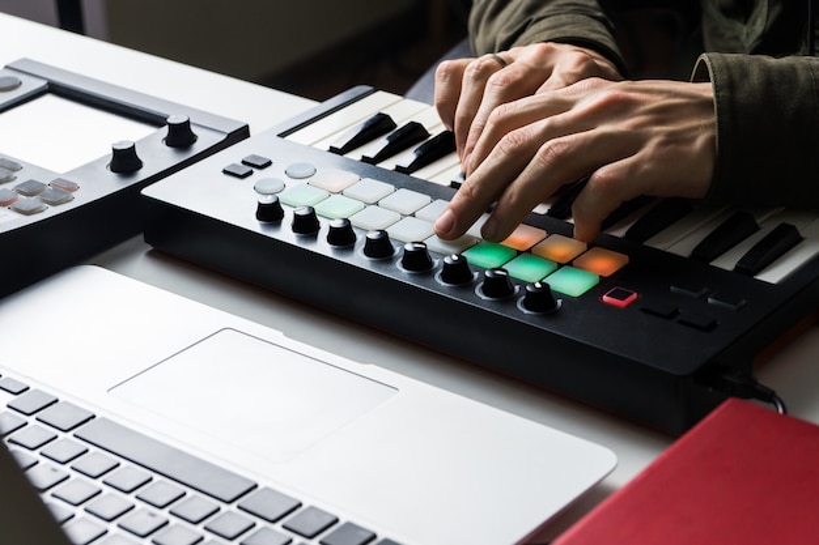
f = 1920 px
Query: Estimate the camera's range to the piano key at (344, 118). (in inches) Leave out the unit.
Result: 41.8
Query: Figure out whether the surface at (115, 242) or the surface at (575, 337) is nearer the camera.
Result: surface at (575, 337)
Query: Distance, the piano key at (344, 118) to the surface at (628, 101) in inches? Leave out the unit.
Result: 6.8
Query: How far back from the lens is the surface at (484, 239) in inches? Leave out the unit.
Result: 36.4
Query: the camera and the surface at (628, 101) less than 21 inches apart?
Result: no
Query: What is the Euclidean distance between the surface at (484, 239) and the surface at (115, 242) in inches? Leave out the unit.
Result: 8.0
